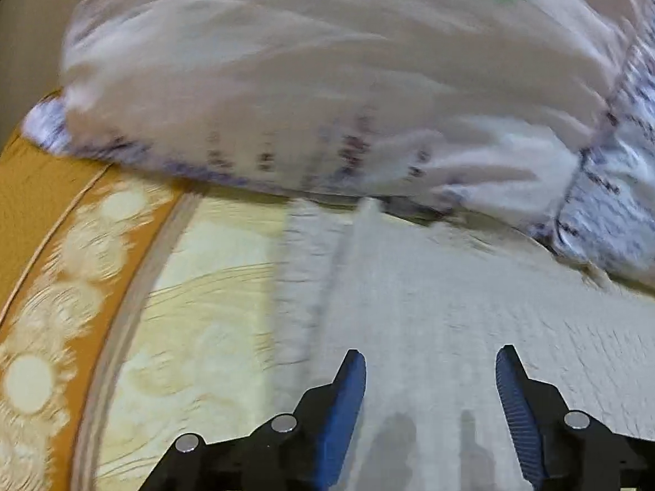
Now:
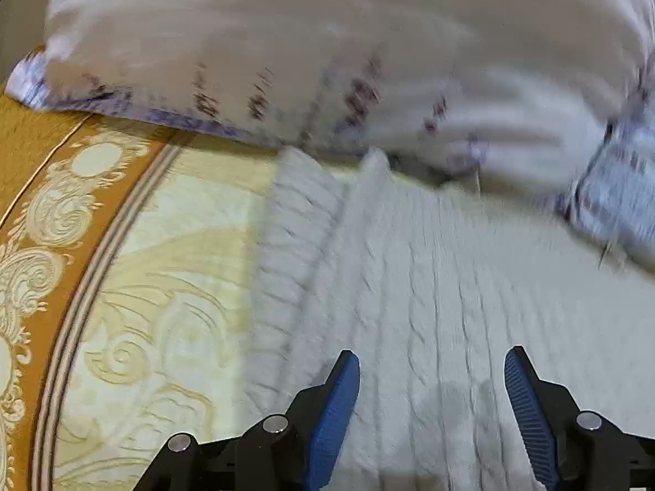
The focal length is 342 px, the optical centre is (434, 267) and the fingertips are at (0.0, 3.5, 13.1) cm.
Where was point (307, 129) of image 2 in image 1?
[309, 179]
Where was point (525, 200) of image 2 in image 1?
[507, 231]
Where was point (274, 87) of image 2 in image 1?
[278, 143]
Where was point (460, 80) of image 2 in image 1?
[440, 129]
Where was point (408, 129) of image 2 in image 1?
[398, 175]
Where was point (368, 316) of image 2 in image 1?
[370, 335]
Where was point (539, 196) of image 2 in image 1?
[520, 226]
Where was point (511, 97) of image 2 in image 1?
[487, 139]
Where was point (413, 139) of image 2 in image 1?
[403, 183]
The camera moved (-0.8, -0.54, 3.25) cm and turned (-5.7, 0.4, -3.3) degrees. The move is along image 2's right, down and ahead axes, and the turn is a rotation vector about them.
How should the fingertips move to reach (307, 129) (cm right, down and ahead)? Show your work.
In image 1: (309, 179)
Lens distortion: too large to triangulate
Depth ≈ 19.9 cm
Right of the camera ≈ -8.3 cm
Down from the camera ≈ -9.0 cm
From the fingertips = (right, down, depth) - fingertips = (-8.3, -9.0, 19.9) - (0.0, 3.5, 13.1) = (-8.3, -12.5, 6.8) cm
Between the fingers? no
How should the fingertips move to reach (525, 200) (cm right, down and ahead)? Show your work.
In image 1: (507, 231)
Lens distortion: too large to triangulate
Depth ≈ 28.4 cm
Right of the camera ≈ 7.9 cm
Down from the camera ≈ -5.8 cm
From the fingertips = (right, down, depth) - fingertips = (7.9, -5.8, 28.4) - (0.0, 3.5, 13.1) = (7.9, -9.3, 15.3) cm
Between the fingers? no
